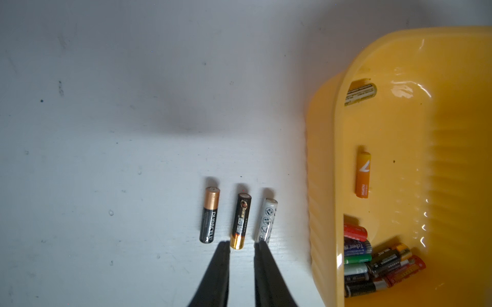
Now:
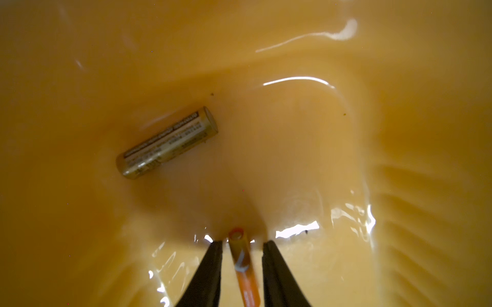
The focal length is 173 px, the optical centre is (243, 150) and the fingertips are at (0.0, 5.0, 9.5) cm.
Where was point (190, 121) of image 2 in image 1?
[367, 87]
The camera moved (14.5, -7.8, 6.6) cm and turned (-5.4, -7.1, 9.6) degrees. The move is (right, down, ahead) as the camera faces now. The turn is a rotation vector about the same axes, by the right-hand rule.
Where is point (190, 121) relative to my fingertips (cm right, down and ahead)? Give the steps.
Same point in image 1: (367, 87)
Lens distortion: small
With the camera's turn undone = (367, 87) rotated by (5.4, 7.1, -9.6) degrees = (394, 35)
Shift in x = 394 − 190 = 204 px
Pixels from centre = 394 − 243 = 151 px
Depth = (focal length × move right − pixels from centre × move ahead) / shift = (173 × 14.5 − 151 × 6.6) / 204 = (2508.5 − 996.6) / 204 = 1511.9 / 204 = 7.4 cm
Right of the camera = (x − centre x) × depth / focal length = (190 − 243) × 7.4 / 173 = -2.3 cm
Down from the camera = (y − centre y) × depth / focal length = (121 − 150) × 7.4 / 173 = -1.2 cm
From the fingertips = (right, down, depth) − fingertips = (-2.3, -1.2, 7.4) − (0.0, 5.0, 9.5) = (-2.3, -6.2, -2.1) cm
Between the fingers? no
